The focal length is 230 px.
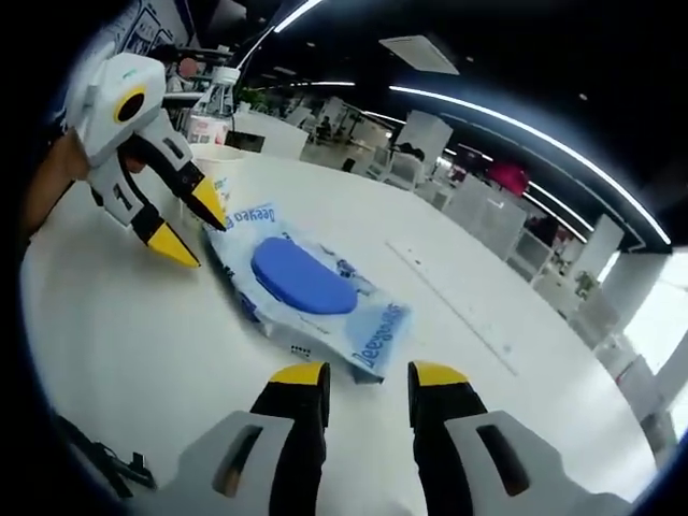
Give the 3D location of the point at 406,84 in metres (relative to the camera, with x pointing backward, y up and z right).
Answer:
(-3.613, 3.674, 0.841)

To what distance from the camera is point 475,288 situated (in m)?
0.399

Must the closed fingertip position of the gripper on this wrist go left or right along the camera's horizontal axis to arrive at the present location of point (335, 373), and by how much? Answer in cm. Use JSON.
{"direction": "left", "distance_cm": 3.3}

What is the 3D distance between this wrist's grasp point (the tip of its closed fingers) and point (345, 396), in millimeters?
45

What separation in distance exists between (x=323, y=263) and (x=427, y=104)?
5218 mm

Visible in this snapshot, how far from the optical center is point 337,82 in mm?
4083

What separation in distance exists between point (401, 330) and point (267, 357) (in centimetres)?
10.5

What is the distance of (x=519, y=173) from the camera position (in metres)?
2.488

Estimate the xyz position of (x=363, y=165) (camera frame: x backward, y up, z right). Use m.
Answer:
(-4.287, 1.945, -0.043)

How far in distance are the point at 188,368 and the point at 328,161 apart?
468.4 cm

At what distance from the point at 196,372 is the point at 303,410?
89 mm

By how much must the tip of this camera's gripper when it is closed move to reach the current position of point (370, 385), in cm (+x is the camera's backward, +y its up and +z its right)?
(-2.4, -3.6, -0.8)

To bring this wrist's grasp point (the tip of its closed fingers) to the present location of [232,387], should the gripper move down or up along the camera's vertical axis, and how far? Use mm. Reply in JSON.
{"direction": "down", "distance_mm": 20}

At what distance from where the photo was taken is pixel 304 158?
4.054 metres

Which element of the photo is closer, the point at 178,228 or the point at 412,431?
the point at 412,431

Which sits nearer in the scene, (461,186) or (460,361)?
(460,361)

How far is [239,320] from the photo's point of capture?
0.480ft

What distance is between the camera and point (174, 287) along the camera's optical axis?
134 millimetres

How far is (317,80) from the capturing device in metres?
4.225

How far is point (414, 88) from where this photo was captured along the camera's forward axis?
361.1 cm

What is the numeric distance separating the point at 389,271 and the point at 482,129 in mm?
5175

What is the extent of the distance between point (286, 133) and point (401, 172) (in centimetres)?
161.6

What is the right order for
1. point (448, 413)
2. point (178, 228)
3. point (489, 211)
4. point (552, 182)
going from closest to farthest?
point (448, 413), point (178, 228), point (489, 211), point (552, 182)

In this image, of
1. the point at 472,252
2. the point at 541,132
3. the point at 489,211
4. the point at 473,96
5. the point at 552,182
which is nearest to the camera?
the point at 472,252

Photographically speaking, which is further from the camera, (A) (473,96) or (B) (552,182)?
(B) (552,182)

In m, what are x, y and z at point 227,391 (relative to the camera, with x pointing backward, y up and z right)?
(-0.101, -0.077, -0.082)

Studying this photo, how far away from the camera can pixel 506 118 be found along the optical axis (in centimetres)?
273.6
